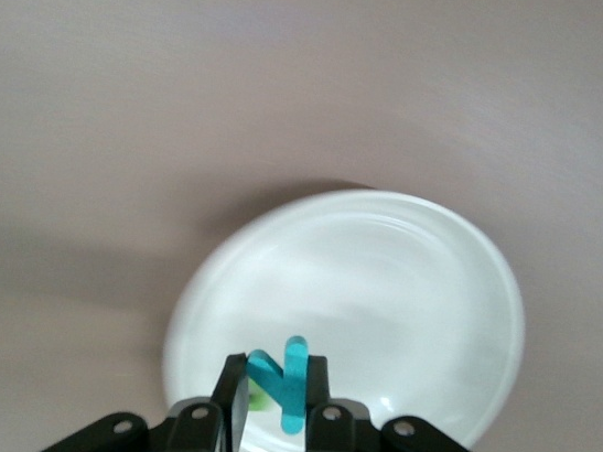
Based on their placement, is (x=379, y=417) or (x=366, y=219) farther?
(x=379, y=417)

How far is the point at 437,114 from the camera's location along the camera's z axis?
0.769ft

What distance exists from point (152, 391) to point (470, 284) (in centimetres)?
20.0

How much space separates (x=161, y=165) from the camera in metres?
0.222

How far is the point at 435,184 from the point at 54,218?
0.208 meters

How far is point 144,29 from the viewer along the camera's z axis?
0.204 m

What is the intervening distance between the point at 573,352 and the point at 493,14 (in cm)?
22.9

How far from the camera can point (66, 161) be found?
0.704 feet

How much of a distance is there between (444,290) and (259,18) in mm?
184

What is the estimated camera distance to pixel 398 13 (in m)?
0.219

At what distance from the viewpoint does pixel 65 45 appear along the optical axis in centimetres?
20.2

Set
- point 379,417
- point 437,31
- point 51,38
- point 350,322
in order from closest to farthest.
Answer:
1. point 51,38
2. point 437,31
3. point 350,322
4. point 379,417

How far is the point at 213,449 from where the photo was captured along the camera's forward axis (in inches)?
4.09

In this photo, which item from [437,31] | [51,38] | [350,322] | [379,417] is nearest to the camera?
[51,38]

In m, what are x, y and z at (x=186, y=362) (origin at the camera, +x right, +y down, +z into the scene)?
(-0.062, 0.074, 0.230)

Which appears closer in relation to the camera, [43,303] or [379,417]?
[43,303]

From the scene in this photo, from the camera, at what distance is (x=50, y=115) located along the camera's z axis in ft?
0.684

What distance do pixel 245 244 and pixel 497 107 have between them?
160mm

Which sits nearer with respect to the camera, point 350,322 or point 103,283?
point 103,283

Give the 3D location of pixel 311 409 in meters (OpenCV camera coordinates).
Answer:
(0.003, 0.053, 0.123)

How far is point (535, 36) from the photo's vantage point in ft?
0.760

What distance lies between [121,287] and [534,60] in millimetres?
261

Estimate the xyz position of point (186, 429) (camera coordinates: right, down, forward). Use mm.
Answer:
(-30, 53, 112)
